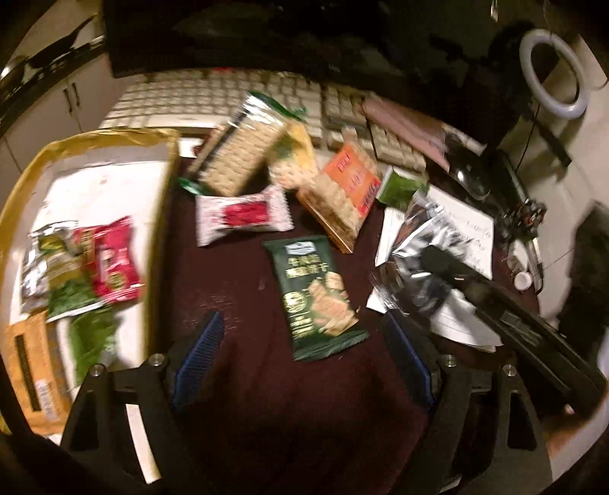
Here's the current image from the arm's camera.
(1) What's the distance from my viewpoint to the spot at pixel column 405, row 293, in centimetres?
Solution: The depth is 16.4 centimetres.
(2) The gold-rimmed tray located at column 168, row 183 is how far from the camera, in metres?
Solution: Maybe 0.151 metres.
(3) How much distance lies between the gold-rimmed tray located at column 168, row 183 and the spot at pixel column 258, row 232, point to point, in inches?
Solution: That's roughly 3.2 inches.
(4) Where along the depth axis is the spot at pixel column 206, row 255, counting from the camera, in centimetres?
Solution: Its depth is about 16.3 centimetres.
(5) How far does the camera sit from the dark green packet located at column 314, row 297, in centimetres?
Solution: About 16.0 centimetres from the camera.
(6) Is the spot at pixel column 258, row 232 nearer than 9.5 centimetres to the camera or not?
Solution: No
